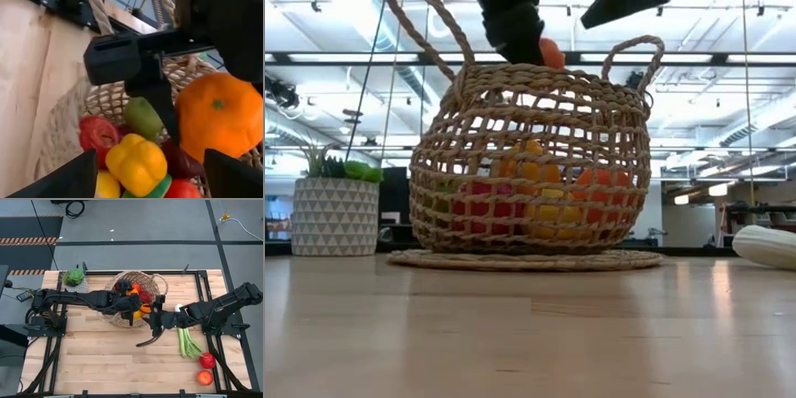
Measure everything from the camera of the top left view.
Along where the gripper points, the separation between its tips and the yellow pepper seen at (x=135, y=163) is 13 centimeters.
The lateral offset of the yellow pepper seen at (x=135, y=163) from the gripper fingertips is 1 centimeter to the left.
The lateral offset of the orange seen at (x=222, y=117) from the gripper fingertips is 5 centimeters to the right.
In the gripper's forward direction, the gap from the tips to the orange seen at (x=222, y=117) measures 5 centimeters.
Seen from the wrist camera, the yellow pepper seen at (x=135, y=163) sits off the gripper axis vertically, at 9 centimeters down.
